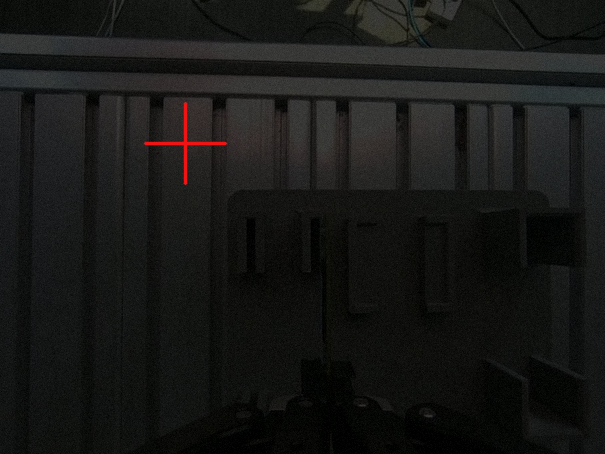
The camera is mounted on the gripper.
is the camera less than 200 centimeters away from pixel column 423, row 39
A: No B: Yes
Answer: B
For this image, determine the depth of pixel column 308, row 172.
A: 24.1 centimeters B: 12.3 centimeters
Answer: A
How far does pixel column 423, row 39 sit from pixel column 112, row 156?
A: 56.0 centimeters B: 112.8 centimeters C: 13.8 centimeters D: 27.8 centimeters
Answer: B
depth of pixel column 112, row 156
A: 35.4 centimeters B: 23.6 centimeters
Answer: B
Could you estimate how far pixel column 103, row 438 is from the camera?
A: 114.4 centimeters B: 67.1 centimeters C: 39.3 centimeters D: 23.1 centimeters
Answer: D
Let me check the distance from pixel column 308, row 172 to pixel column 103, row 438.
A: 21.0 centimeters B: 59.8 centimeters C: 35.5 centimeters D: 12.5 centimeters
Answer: A
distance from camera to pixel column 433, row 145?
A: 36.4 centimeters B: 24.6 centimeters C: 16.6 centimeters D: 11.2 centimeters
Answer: B
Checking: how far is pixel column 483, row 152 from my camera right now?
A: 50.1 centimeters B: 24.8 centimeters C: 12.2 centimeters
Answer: B
